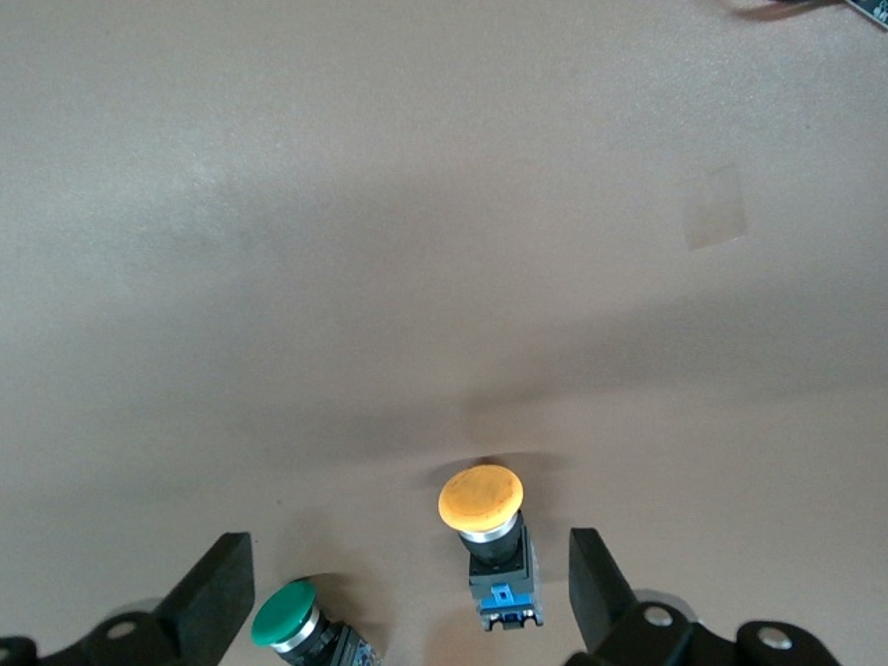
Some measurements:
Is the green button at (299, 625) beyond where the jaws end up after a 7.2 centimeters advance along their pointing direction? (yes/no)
Yes.
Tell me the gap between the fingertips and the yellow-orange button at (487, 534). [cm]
8.1
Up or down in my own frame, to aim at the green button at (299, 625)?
down
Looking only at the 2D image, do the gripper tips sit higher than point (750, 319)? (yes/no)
No.
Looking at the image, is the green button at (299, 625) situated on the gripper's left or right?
left
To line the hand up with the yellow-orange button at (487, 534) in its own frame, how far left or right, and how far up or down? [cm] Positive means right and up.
(2.8, -3.0)
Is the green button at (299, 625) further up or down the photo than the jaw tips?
Down.
